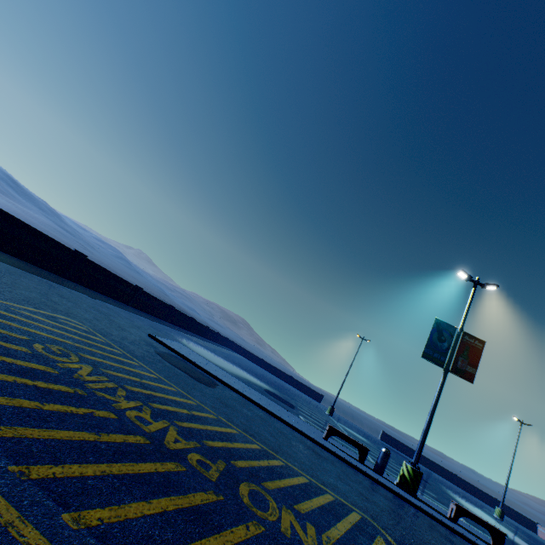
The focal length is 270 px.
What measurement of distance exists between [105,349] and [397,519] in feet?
26.9

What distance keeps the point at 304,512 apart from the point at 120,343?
621 cm

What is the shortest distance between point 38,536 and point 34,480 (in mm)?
499

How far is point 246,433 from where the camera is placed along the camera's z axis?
637cm

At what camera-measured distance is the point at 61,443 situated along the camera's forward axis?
2.66m

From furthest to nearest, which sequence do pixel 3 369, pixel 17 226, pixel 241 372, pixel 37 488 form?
pixel 241 372 > pixel 17 226 > pixel 3 369 > pixel 37 488

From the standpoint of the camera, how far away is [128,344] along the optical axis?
8180 mm

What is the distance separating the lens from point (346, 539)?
413 centimetres

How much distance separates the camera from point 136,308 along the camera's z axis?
20.8 metres

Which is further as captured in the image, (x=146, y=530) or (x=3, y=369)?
(x=3, y=369)

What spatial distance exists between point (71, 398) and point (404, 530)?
7551mm

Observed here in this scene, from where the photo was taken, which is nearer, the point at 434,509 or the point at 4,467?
the point at 4,467

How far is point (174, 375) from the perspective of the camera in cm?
785

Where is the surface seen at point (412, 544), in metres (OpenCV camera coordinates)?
(2.88, 5.59, 5.59)

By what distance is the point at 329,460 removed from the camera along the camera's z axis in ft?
28.5

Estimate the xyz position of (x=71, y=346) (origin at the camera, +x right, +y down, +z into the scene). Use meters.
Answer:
(-3.94, 1.45, 5.35)

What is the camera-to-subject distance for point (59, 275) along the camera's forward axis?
13812 mm

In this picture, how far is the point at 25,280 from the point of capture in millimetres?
8492

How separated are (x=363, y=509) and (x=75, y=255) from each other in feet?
52.1

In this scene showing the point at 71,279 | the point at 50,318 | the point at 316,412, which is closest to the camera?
the point at 50,318

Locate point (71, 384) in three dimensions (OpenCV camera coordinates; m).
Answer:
(-2.86, 1.59, 3.87)

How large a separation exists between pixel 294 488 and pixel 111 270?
35589 mm

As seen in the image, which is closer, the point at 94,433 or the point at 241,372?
the point at 94,433
